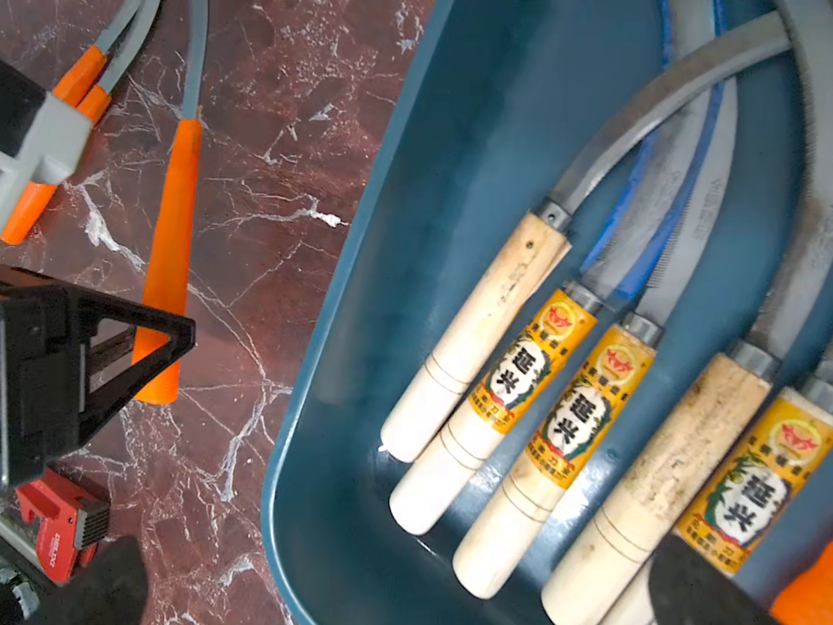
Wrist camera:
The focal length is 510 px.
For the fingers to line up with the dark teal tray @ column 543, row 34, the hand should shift 6.7 cm right.
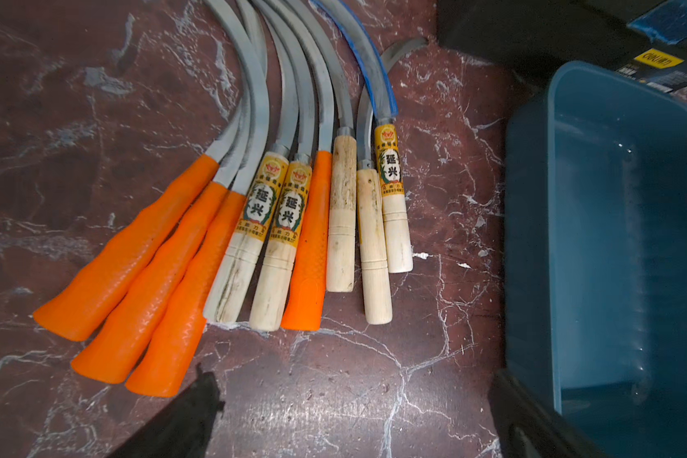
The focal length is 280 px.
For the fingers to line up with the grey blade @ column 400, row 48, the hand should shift 4.8 cm right.
